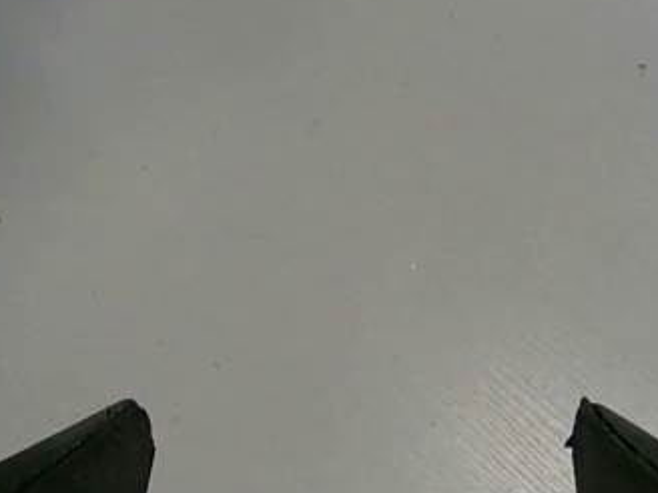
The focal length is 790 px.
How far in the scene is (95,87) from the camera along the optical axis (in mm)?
563

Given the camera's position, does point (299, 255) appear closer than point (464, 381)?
No

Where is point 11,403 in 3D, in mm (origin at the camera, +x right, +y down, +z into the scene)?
(-180, 90, 453)

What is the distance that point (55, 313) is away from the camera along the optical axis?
47.7cm

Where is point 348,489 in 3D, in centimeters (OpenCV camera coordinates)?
(0.9, 11.9, 37.6)

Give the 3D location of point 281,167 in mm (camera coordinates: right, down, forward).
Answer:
(-27, -47, 486)

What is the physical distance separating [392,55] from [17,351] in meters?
0.289

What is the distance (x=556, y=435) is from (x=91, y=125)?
36.4 centimetres

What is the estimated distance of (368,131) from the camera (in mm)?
482

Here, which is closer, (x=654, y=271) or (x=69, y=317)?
(x=654, y=271)

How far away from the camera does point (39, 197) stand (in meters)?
0.526

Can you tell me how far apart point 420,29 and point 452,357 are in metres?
0.225

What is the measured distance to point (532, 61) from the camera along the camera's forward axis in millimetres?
475

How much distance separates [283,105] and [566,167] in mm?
182

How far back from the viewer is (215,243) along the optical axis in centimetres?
47.1

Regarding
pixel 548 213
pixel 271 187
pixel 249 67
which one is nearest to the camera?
pixel 548 213

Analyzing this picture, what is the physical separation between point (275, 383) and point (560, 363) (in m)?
0.148

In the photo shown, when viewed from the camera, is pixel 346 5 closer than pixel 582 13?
No

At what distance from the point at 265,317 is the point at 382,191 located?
9.9 cm

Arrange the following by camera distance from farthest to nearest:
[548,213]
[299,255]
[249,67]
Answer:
[249,67] → [299,255] → [548,213]

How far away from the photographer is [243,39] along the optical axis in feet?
1.797

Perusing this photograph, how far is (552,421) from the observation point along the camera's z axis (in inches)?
14.37

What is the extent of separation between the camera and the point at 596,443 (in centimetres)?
12.6
